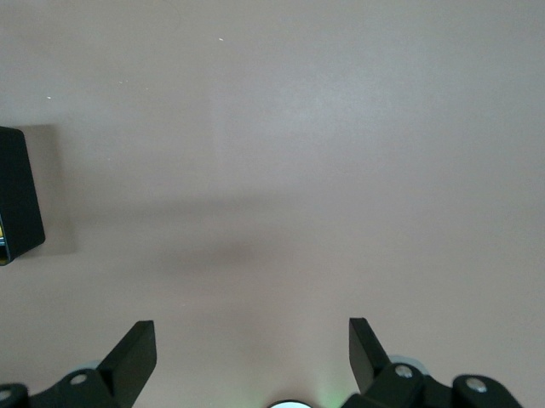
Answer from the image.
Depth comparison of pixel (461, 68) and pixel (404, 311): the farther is pixel (404, 311).
